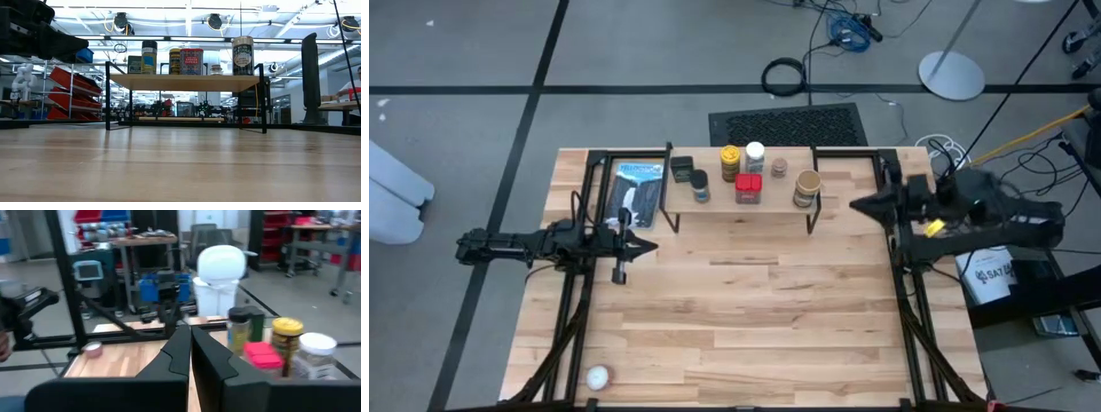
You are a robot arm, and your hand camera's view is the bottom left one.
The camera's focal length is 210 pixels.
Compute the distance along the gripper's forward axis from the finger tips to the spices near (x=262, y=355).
184mm
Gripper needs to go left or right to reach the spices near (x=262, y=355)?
right
